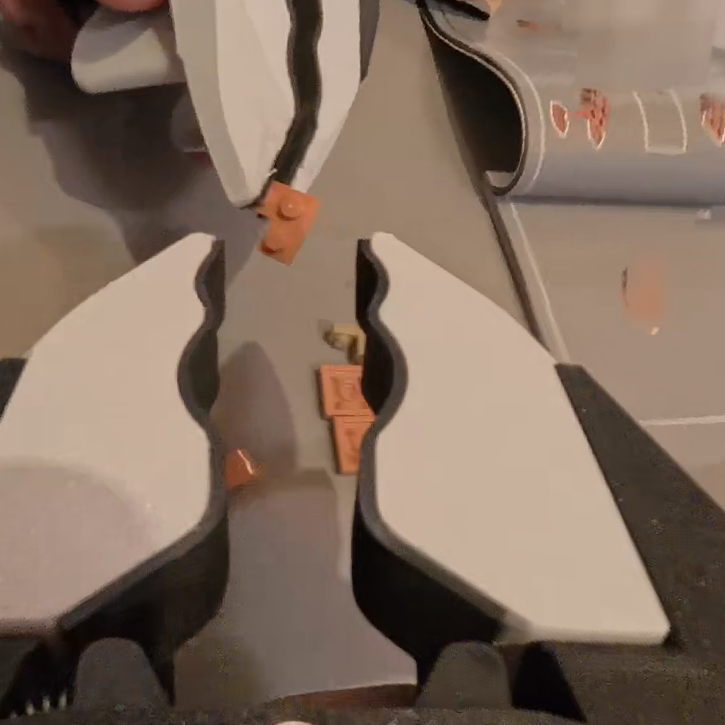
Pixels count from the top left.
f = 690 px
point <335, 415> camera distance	20 cm
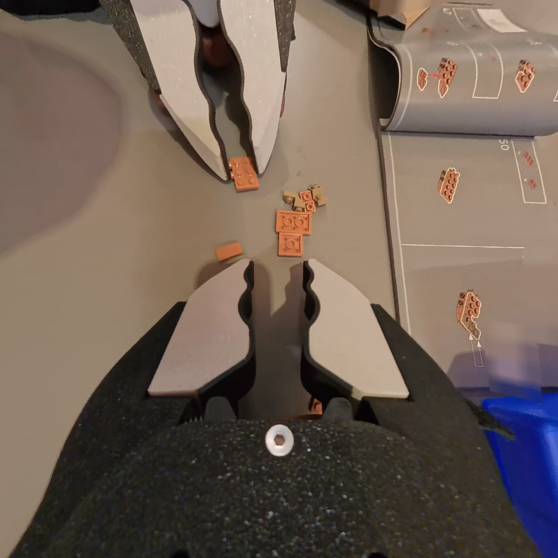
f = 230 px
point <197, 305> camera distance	9 cm
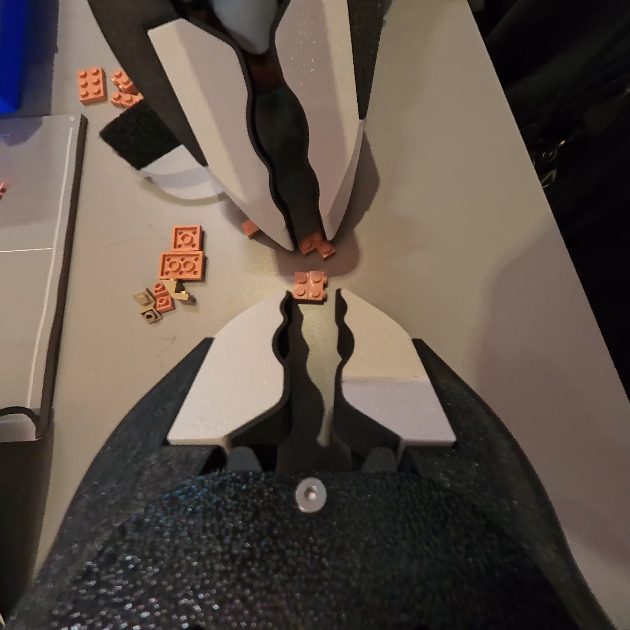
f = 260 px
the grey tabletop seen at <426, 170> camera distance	16 cm
